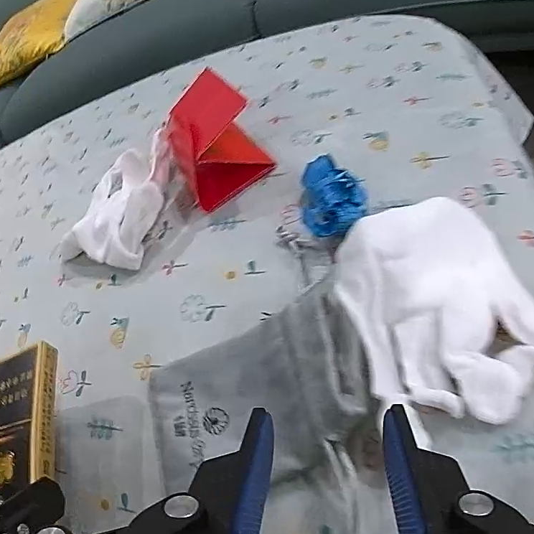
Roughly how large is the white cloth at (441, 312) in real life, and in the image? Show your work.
Actual span ≈ 9.1 cm
Endpoints: (399, 207), (486, 423)
Span in the image = √((486 − 399)² + (423 − 207)²) = 233 px
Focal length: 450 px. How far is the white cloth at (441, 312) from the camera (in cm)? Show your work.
Distance from the camera = focal length × actual span ÷ span in the image = 450 × 9.1 ÷ 233 = 17.6 cm
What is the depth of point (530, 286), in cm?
18.3
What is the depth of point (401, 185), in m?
0.23
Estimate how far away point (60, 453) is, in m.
0.20
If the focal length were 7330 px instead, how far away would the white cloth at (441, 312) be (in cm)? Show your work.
Distance from the camera = focal length × actual span ÷ span in the image = 7330 × 9.1 ÷ 233 = 286.3 cm
